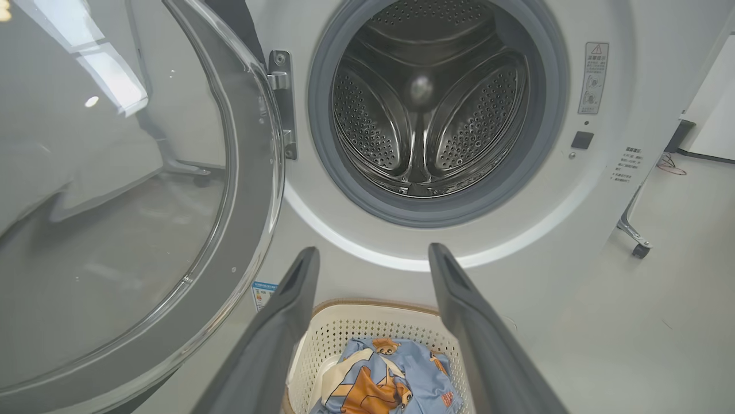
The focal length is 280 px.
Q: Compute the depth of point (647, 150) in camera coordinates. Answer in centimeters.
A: 34.4
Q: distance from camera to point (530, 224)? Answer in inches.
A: 17.0
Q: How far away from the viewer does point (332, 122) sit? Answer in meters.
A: 0.390
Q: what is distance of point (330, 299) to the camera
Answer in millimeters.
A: 509
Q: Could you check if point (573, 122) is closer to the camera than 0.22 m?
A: No.
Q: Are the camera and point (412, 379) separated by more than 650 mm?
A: No.
